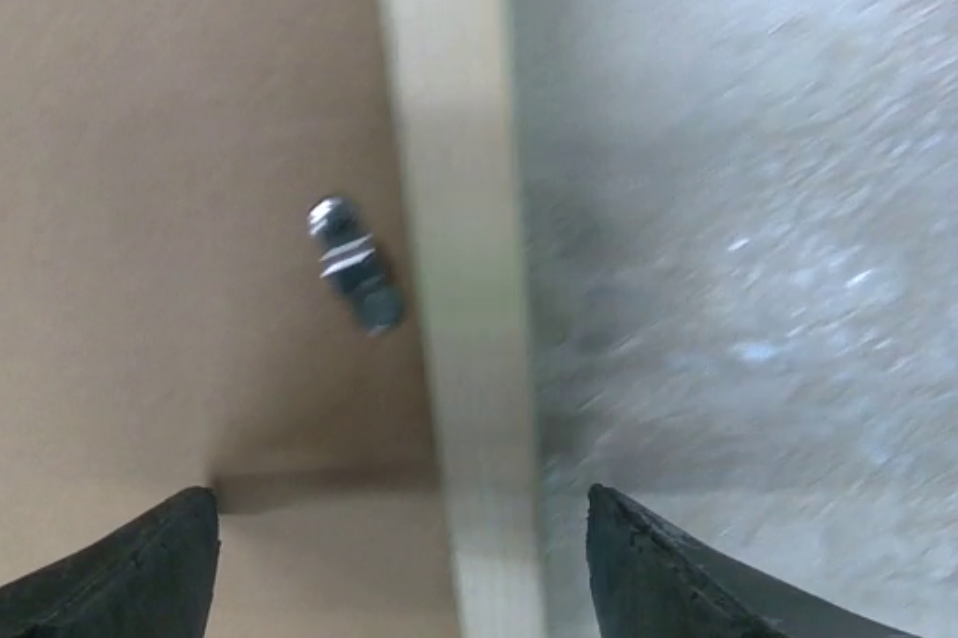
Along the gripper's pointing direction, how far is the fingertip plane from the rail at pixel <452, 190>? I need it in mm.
25 millimetres
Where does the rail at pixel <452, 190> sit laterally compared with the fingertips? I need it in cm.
1.0 centimetres to the right
